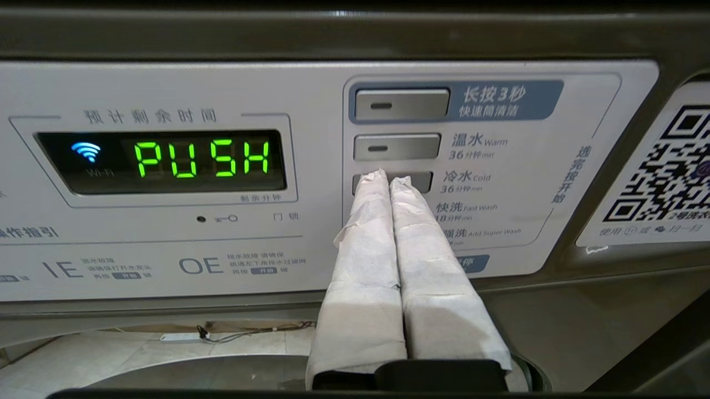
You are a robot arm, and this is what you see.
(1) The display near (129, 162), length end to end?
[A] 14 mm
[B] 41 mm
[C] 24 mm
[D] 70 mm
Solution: D
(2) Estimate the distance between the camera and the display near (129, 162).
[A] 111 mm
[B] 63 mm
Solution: A
